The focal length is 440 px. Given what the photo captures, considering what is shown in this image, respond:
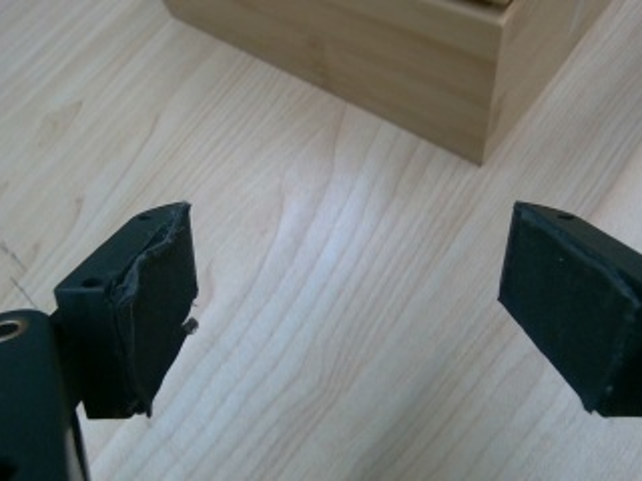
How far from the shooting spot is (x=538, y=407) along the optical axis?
147mm

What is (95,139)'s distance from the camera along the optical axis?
25.7cm

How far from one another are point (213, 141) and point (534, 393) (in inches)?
7.42

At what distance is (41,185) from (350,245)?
19.0 centimetres

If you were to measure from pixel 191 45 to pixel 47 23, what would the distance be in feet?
0.466

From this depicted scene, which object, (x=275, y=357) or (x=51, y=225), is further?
(x=51, y=225)

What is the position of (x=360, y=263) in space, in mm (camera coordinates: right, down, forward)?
(16, 10, 184)

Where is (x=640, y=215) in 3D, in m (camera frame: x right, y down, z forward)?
(0.122, -0.010, 0.165)

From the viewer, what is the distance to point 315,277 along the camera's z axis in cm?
18.7

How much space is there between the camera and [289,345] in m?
0.177

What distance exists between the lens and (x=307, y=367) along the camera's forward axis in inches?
6.74

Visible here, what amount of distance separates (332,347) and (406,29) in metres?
0.121

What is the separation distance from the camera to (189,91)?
0.254 metres

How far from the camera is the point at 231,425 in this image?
16.9 cm

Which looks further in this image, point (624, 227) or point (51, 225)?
point (51, 225)

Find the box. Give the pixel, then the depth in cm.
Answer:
(456, 61), 14.8 cm

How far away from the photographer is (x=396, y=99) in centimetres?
19.0

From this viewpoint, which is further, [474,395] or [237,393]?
[237,393]
